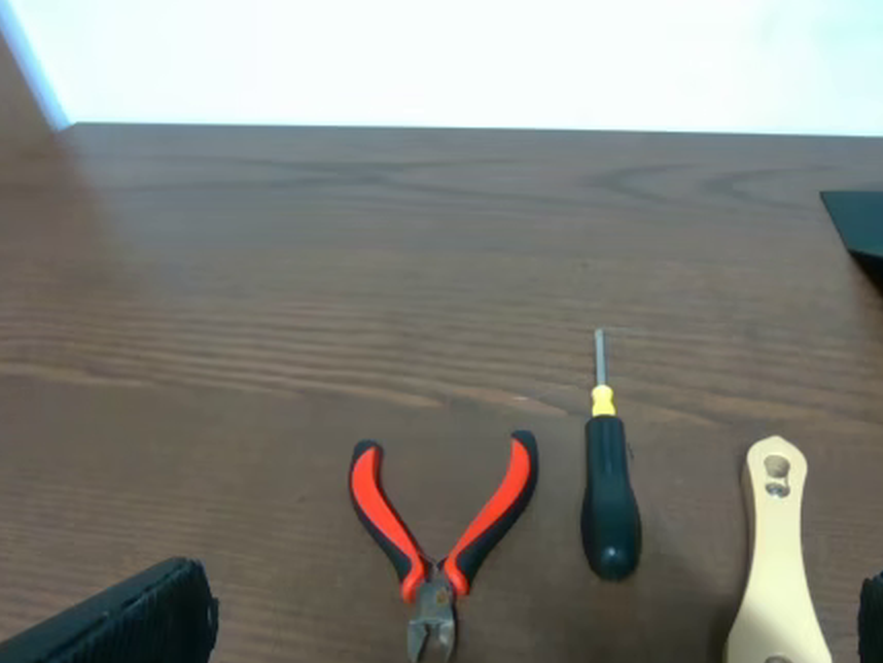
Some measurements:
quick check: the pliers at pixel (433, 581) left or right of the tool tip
The pliers at pixel (433, 581)? left.
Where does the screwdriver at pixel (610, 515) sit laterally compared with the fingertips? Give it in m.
Best guess: 0.028 m right.
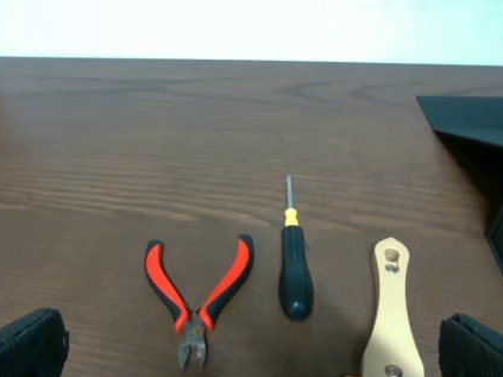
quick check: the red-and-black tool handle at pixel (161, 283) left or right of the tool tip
The red-and-black tool handle at pixel (161, 283)? left.
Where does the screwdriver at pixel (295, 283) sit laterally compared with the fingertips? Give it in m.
Best guess: 0.028 m right.
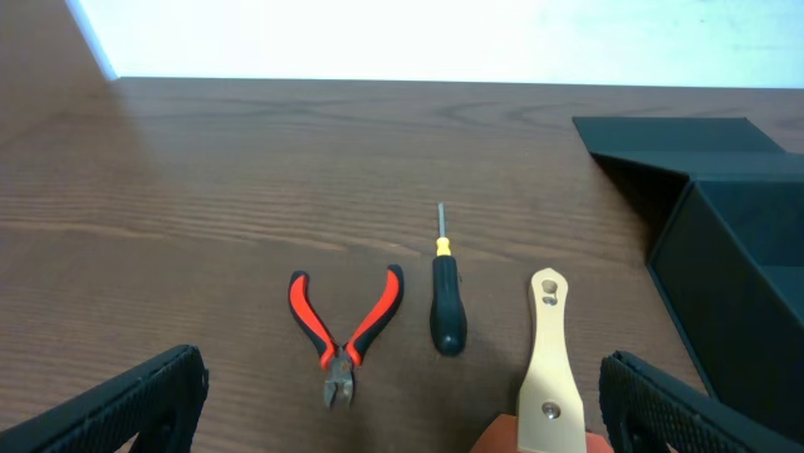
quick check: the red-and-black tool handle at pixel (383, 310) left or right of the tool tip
The red-and-black tool handle at pixel (383, 310)? left.
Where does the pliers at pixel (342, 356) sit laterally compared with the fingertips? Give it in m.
Best guess: 0.039 m left.
